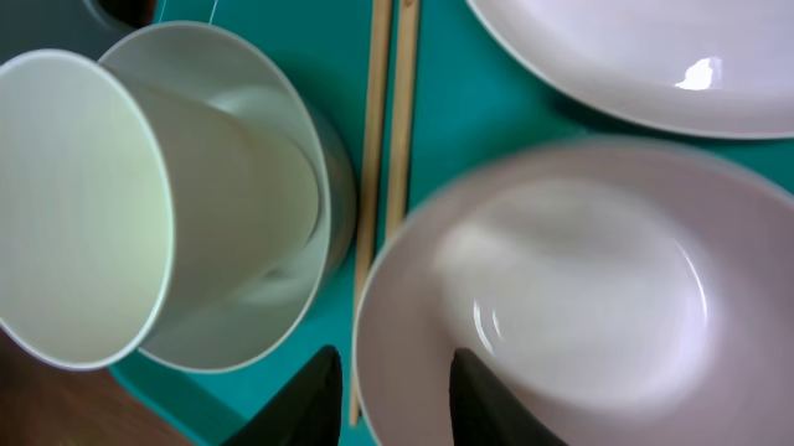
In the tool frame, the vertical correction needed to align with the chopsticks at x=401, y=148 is 3cm up.
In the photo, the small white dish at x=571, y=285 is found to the right of the gripper.
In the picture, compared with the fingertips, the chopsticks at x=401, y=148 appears higher.
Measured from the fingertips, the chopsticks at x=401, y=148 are 9cm away.
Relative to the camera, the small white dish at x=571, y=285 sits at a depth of 13cm.
